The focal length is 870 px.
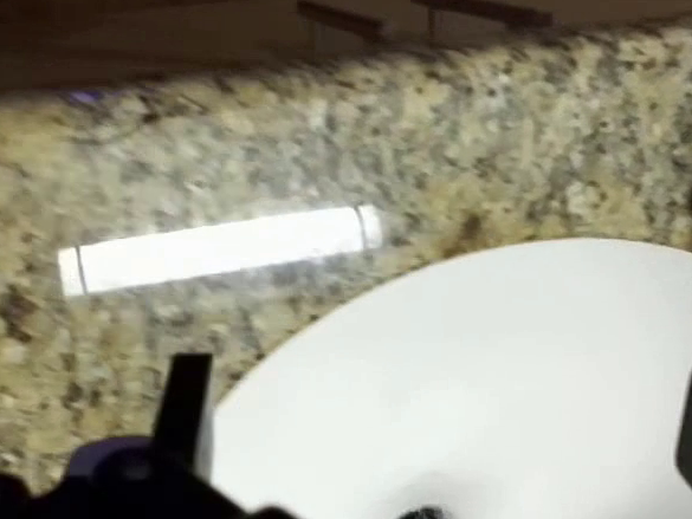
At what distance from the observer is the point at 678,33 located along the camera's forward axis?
0.421 meters

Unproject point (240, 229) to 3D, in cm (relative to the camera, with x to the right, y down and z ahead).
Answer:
(-4.8, -1.3, 39.3)

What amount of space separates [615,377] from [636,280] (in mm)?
116

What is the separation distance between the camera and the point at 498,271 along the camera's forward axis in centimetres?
47.0

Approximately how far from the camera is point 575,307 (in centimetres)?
51.8

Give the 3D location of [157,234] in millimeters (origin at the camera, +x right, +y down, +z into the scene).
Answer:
(-84, -11, 382)

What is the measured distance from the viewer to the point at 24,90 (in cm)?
35.5

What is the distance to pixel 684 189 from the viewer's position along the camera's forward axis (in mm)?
450

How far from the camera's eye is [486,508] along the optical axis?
26.95 inches

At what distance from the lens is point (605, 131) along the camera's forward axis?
428mm

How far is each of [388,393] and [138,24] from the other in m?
0.614

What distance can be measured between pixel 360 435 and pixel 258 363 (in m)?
0.209

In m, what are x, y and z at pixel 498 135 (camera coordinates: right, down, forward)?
(0.071, -0.058, 0.414)

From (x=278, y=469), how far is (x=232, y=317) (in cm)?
9.8

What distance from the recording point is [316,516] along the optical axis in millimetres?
634

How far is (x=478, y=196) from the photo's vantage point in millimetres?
422

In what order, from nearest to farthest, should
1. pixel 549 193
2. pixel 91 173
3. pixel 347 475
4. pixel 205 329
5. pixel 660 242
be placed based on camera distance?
pixel 91 173 < pixel 205 329 < pixel 549 193 < pixel 660 242 < pixel 347 475

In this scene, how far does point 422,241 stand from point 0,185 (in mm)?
194

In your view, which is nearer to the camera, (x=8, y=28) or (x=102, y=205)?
(x=102, y=205)

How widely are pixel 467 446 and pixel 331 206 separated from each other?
31.1 cm

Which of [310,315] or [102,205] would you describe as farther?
[310,315]

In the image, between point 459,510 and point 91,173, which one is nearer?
point 91,173

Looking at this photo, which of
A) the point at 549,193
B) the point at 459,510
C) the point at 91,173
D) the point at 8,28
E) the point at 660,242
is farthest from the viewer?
the point at 8,28
